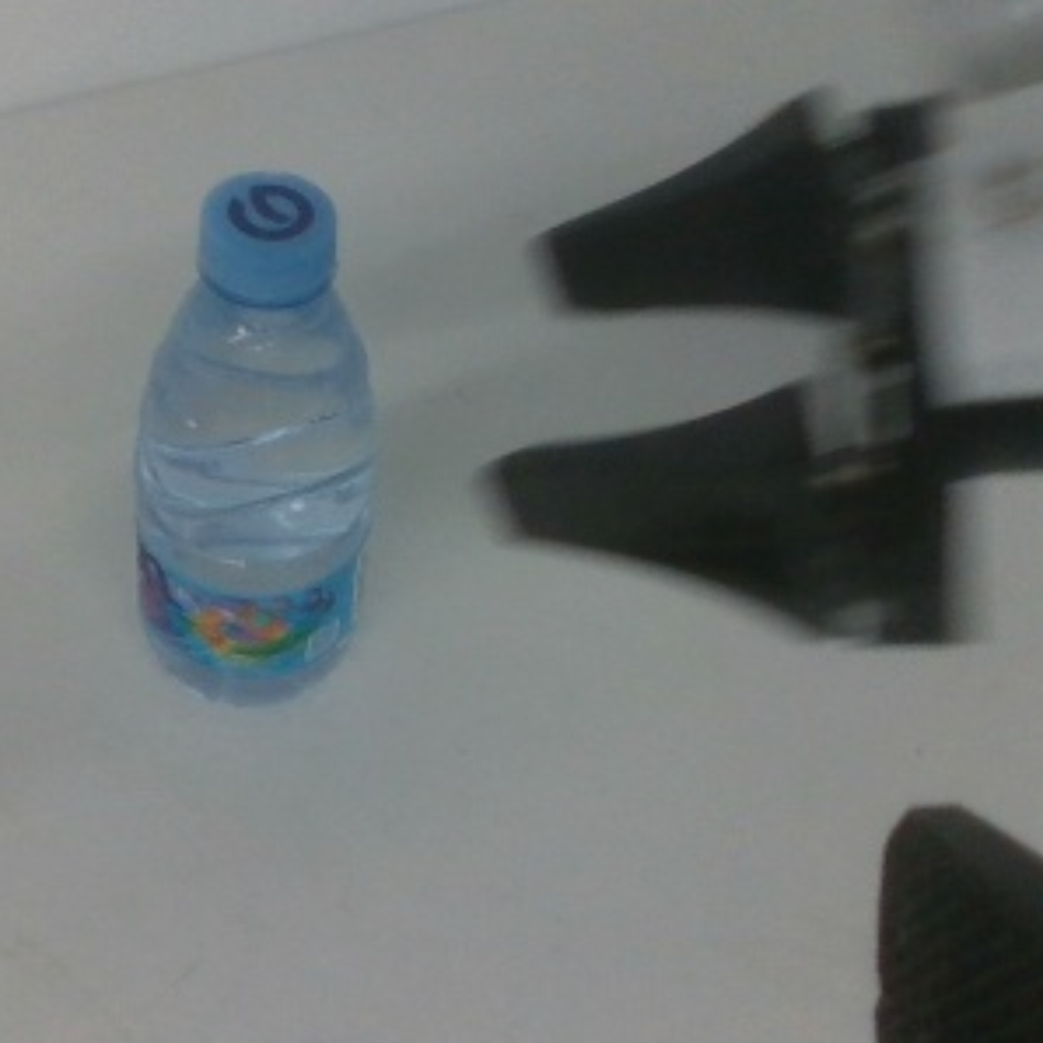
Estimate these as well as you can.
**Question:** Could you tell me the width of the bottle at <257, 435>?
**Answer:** 0.059 metres.

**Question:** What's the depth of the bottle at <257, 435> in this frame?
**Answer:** 0.375 metres.

